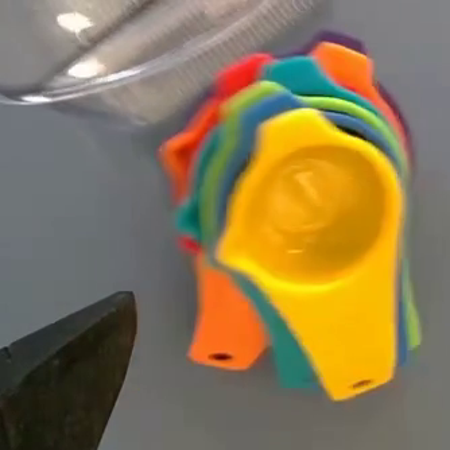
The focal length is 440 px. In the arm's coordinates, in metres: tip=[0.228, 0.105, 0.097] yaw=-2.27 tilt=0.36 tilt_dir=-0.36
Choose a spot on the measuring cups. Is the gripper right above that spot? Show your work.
Measuring cups: at (302, 229)
Where the gripper would land: (314, 299)
Offset right in the image ≈ -0.004 m
Offset up in the image ≈ 0.022 m
Image right, in the arm's axes = (cos(yaw), sin(yaw)) = (cos(-2.27), sin(-2.27)) = (-0.644, -0.765)
Image up, in the arm's axes = (-sin(yaw), cos(yaw)) = (0.765, -0.644)
Move = offset right · image right + offset up · image up = -0.004 · (-0.644, -0.765) + 0.022 · (0.765, -0.644) = (0.019, -0.011) m
New position = tip + move = (0.228, 0.105) + (0.019, -0.011) = (0.247, 0.094) m
Length of the move = √(0.019² + (-0.011)²) = 0.022 m
Lined up (within 0.02 m)? 0.022 ≥ 0.02, so no
